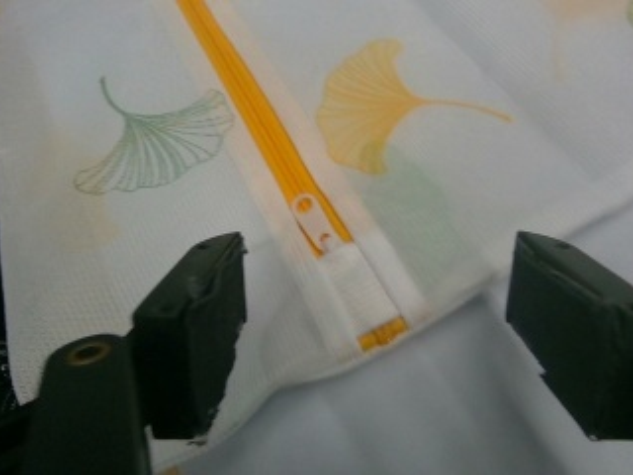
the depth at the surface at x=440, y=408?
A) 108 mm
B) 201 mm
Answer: A
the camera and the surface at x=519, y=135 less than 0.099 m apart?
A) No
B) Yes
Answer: A
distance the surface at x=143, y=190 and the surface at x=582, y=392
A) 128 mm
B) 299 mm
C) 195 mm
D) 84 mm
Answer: A
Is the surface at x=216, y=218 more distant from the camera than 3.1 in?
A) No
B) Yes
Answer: B
